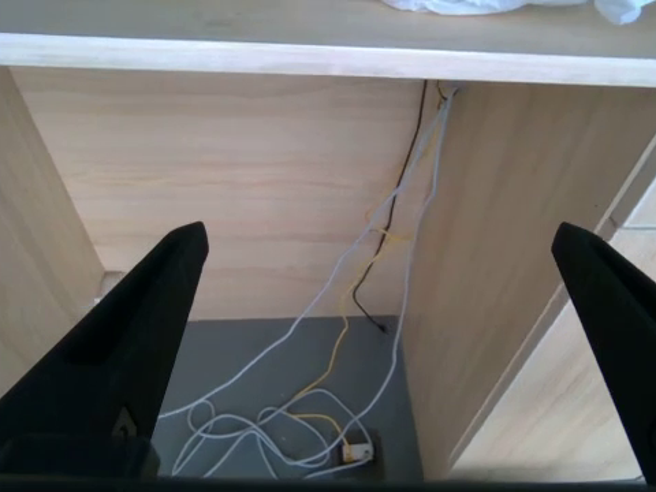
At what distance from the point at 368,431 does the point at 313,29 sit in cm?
95.1

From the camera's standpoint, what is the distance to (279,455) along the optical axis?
1.002m

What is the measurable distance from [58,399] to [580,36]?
1.215 feet

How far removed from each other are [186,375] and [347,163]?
649mm

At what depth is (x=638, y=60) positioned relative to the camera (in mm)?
296

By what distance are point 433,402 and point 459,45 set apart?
2.553 feet

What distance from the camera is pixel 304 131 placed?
0.832m

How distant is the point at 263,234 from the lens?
3.316 ft

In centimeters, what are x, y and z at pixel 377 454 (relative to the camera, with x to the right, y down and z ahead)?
(11.3, 47.6, 101.0)

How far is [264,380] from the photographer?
1106mm

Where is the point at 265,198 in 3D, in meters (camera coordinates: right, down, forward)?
(-0.128, -0.094, 0.941)

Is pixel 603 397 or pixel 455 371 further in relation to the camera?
pixel 455 371

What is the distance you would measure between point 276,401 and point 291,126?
2.099 feet

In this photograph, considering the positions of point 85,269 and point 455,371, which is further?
point 85,269

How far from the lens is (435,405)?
0.902m

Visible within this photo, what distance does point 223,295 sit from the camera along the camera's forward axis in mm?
1154

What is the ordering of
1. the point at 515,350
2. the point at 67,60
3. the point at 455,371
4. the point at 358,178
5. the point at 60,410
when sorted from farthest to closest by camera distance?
the point at 358,178 > the point at 455,371 > the point at 515,350 > the point at 67,60 > the point at 60,410

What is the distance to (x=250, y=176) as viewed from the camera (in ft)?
2.955

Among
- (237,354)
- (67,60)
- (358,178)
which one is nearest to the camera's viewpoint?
(67,60)

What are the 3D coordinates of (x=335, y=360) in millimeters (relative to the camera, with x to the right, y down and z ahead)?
(19, 293, 1141)

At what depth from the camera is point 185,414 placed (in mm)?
1054

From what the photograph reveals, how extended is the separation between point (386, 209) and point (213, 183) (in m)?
0.355
